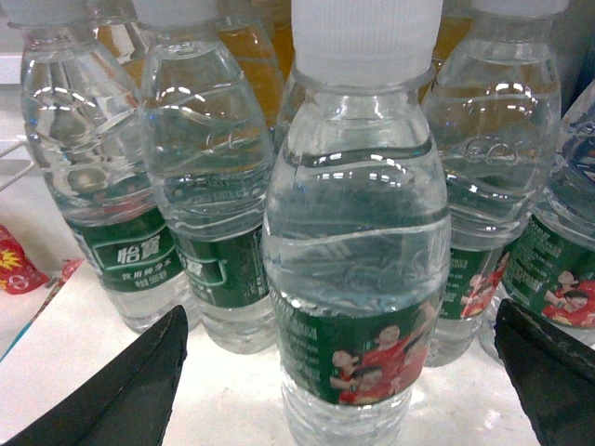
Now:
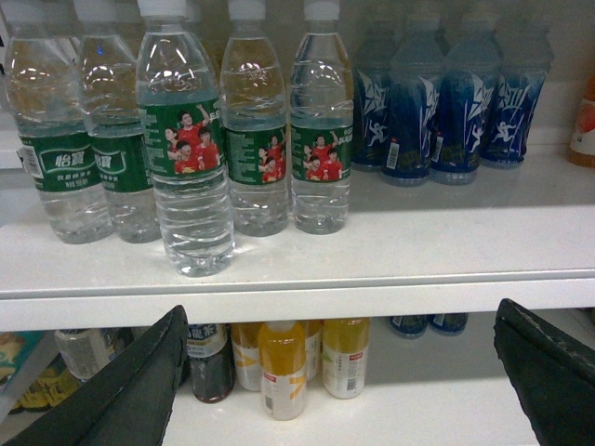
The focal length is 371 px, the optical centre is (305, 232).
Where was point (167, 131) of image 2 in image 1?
[339, 353]
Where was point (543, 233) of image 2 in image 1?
out of view
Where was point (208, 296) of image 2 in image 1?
out of view
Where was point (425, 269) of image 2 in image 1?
out of view
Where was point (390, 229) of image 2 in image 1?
out of view
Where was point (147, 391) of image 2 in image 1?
on the gripper
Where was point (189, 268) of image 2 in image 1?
out of view
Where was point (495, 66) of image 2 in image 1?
out of view
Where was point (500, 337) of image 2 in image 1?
on the gripper
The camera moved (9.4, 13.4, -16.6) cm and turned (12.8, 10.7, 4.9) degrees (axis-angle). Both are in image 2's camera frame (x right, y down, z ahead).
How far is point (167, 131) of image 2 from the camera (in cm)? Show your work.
Match in image 1: (339, 353)
Lens distortion: small
Without the rotation = (339, 353) rotated by (-12.8, -10.7, -4.9) degrees = (284, 453)
Disparity in y = 453 − 131 = 322 px
Pixels from centre = 453 − 232 = 221 px
Depth = (focal length × move down − pixels from centre × move ahead) ÷ disparity = (371 × 13.4 − 221 × (-16.6)) ÷ 322 = (4971.4 − (-3668.6)) ÷ 322 = 8640 ÷ 322 = 26.8 cm
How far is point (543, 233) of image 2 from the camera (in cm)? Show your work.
Match in image 1: out of view, so can't triangulate
Estimated depth ≈ 40.6 cm
